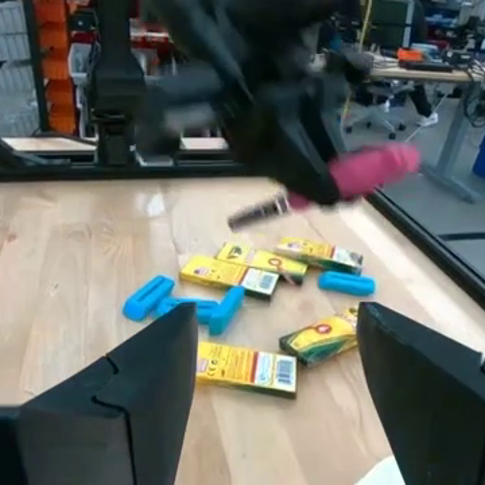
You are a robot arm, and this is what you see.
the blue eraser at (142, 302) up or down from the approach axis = Move the gripper down.
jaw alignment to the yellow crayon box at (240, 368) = 1 centimetre left, 16 centimetres down.
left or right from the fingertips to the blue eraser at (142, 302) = Left.
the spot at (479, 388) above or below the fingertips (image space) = Below.
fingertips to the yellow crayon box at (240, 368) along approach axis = 19 centimetres.
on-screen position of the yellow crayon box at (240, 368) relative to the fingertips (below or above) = Below.
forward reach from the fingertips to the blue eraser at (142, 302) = 26 centimetres.
